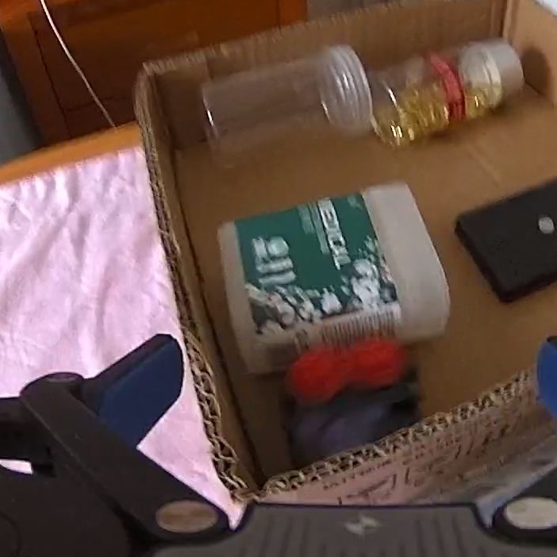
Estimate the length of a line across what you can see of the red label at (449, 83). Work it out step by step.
Physical size ~ 3.9 cm
Edge pixels: (439, 55), (462, 120)
Size in pixels = sqrt((462 - 439)**2 + (120 - 55)**2) = 69 px
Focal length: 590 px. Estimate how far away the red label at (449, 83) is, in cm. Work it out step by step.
Depth = focal length * physical size / size in pixels = 590 * 3.9 / 69 = 33.3 cm
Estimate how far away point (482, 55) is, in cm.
34.4
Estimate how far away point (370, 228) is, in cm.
23.9
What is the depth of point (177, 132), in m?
0.342
